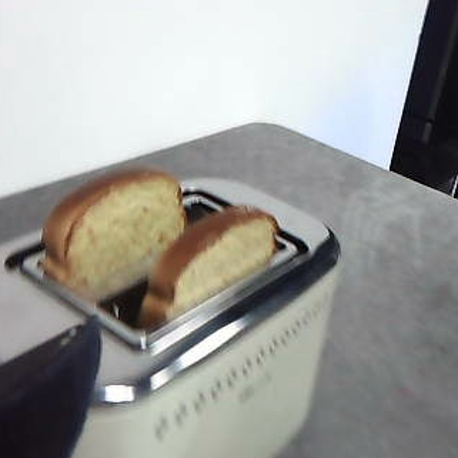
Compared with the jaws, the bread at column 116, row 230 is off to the left.
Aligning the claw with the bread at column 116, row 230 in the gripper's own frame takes 0.131 metres left and 0.087 metres down.
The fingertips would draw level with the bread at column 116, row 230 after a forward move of 0.275 metres.
